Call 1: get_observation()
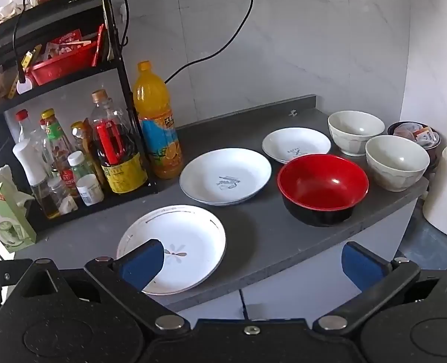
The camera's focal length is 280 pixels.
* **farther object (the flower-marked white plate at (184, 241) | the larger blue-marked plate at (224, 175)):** larger blue-marked plate
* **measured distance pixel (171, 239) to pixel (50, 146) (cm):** 37.3
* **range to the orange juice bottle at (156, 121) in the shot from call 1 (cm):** 58.4
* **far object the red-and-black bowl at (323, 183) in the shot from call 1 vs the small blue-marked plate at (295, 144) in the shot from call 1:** small blue-marked plate
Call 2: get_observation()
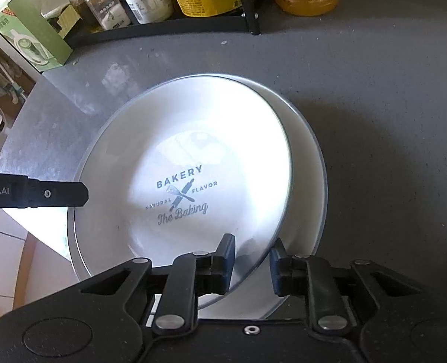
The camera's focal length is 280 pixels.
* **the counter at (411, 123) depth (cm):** 20.5
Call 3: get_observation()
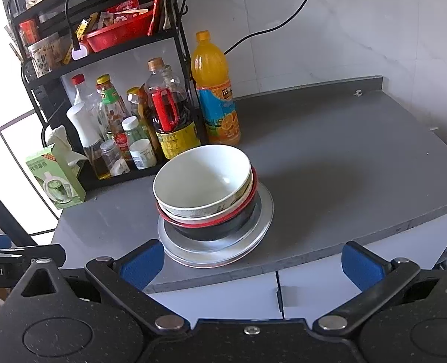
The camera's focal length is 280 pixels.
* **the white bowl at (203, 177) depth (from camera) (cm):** 48.6
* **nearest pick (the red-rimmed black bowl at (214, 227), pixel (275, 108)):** red-rimmed black bowl at (214, 227)
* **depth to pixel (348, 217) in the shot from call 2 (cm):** 20.4
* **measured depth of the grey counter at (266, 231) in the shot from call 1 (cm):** 49.8
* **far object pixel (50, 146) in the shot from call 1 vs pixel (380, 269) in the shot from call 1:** pixel (50, 146) in the shot from call 1
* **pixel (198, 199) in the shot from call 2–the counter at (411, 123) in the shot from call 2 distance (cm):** 20.0
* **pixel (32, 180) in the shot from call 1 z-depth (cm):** 54.4
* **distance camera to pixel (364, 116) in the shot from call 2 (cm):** 22.2
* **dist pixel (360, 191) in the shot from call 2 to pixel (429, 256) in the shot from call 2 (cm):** 8.3
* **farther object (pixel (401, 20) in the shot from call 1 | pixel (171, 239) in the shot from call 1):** pixel (401, 20) in the shot from call 1
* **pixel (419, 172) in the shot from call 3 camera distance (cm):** 47.4
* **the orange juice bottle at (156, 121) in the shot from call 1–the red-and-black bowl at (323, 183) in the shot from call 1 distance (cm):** 38.1
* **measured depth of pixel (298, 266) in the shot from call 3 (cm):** 46.1
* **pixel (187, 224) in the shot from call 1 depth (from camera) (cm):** 52.8
